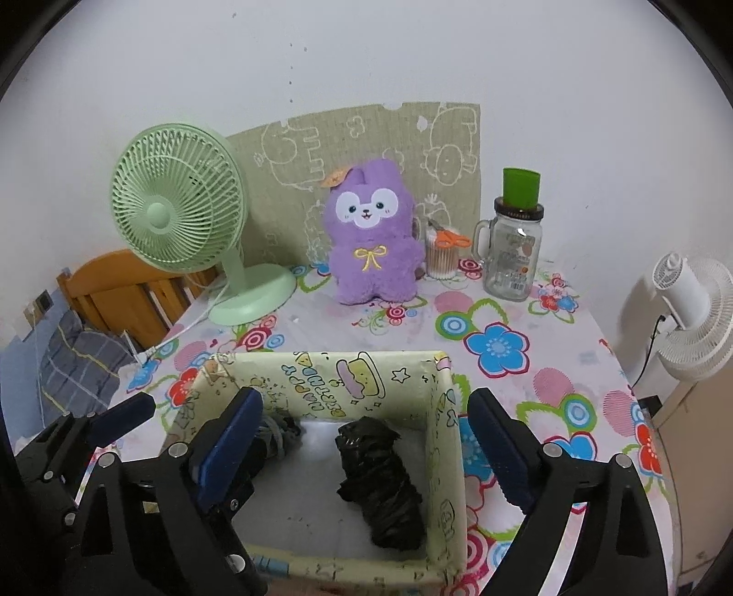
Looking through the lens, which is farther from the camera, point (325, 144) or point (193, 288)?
point (193, 288)

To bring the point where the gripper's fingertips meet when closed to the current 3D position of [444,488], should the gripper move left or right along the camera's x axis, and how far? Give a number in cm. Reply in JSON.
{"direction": "right", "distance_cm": 4.2}

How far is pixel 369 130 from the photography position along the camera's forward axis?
383 mm

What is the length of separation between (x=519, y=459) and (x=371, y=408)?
16.9 centimetres

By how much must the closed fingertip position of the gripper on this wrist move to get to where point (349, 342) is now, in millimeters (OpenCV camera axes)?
(-20, 0, 229)

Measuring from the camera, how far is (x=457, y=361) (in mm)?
307

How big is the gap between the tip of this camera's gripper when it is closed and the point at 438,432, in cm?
6.5

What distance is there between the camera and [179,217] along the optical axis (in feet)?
0.88

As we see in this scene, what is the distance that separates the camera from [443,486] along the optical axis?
0.13m

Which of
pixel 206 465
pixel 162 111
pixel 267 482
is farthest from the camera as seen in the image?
pixel 162 111

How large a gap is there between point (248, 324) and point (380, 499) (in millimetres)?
333

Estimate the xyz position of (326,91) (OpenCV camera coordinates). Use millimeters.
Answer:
(-60, -356, 345)

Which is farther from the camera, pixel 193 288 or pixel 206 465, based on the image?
pixel 193 288

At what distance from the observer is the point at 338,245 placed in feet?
1.31

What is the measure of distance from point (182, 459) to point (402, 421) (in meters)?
0.20

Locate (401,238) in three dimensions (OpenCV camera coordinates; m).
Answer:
(0.052, -0.105, 0.384)

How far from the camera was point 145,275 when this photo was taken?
574 millimetres

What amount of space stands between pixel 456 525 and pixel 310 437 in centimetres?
17.0

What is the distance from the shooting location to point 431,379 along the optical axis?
203 mm

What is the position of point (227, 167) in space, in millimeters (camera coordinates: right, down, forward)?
(-157, -167, 264)

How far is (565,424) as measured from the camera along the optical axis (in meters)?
0.21

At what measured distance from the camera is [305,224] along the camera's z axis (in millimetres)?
501

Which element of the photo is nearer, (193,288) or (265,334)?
(265,334)

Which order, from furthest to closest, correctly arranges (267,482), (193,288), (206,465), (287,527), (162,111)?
(193,288) → (162,111) → (267,482) → (287,527) → (206,465)

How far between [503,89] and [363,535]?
58.6cm

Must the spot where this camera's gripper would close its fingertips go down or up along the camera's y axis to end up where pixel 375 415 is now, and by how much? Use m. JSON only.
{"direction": "down", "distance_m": 0.050}

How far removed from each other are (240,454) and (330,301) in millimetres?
357
